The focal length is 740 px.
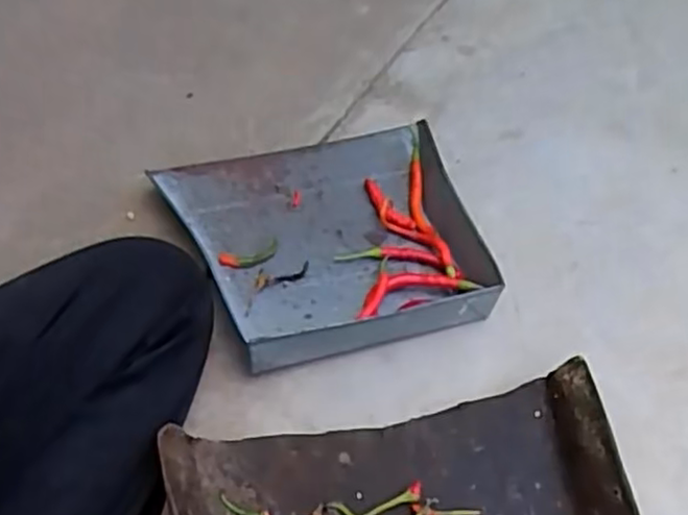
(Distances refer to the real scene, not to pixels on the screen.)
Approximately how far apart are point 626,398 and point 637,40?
0.521 metres

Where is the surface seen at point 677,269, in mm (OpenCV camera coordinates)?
(331, 14, 742)

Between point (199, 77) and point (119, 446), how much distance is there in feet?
1.754

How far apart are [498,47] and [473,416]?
1.820ft

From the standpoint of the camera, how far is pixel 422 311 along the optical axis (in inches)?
25.73

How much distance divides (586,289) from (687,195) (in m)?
0.185

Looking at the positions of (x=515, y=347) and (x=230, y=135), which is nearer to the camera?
(x=515, y=347)

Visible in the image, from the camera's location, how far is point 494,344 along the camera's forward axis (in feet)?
2.243

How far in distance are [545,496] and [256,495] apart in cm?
23.1

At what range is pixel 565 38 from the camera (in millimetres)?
996

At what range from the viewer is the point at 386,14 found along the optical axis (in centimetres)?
102.5

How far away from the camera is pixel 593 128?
0.865m

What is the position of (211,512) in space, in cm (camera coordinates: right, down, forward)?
(-9.9, 19.1, 53.4)

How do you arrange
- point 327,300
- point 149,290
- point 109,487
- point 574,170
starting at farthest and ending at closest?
point 574,170
point 327,300
point 149,290
point 109,487

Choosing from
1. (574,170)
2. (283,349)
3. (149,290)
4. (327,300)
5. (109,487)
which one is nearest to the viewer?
(109,487)

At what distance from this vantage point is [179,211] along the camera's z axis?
75.1 centimetres

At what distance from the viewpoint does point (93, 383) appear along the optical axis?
20.03 inches

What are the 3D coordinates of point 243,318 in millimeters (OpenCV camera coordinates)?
(-93, 58, 680)

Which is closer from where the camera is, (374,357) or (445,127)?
(374,357)

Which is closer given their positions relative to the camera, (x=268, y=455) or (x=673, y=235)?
(x=268, y=455)

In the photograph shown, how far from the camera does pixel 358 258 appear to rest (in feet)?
2.413

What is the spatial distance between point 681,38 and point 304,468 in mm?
753

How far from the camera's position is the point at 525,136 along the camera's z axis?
0.866 metres
